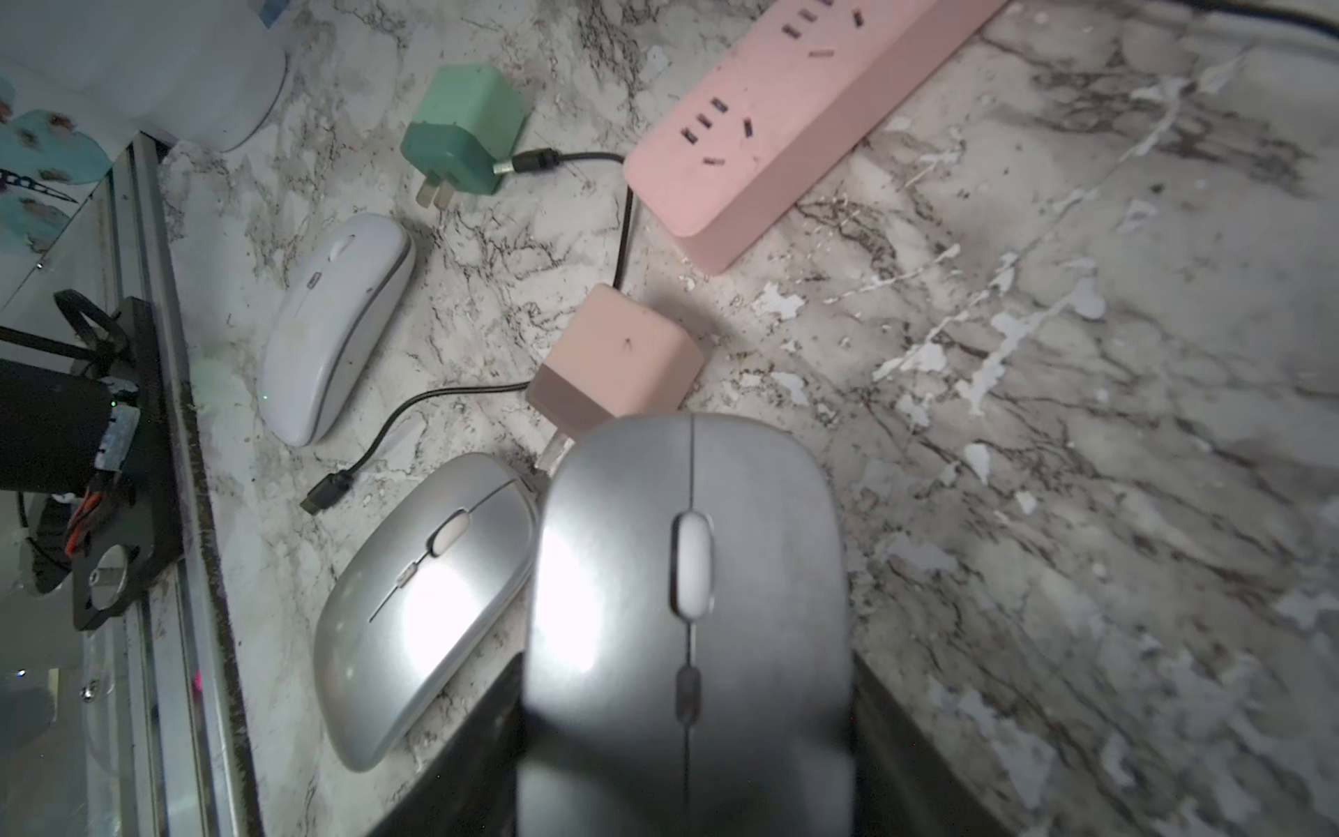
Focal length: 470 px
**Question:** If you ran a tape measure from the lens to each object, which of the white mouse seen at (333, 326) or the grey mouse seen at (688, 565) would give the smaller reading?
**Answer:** the grey mouse

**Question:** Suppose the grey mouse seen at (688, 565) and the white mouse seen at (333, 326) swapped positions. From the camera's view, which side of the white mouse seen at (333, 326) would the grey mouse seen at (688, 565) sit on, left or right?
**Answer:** left

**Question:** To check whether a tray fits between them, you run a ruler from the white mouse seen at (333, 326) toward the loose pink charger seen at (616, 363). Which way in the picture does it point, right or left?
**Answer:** right

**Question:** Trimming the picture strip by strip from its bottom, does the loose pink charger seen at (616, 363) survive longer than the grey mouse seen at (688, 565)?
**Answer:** yes

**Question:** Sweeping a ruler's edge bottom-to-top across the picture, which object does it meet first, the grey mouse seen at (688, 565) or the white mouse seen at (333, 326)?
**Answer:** the grey mouse

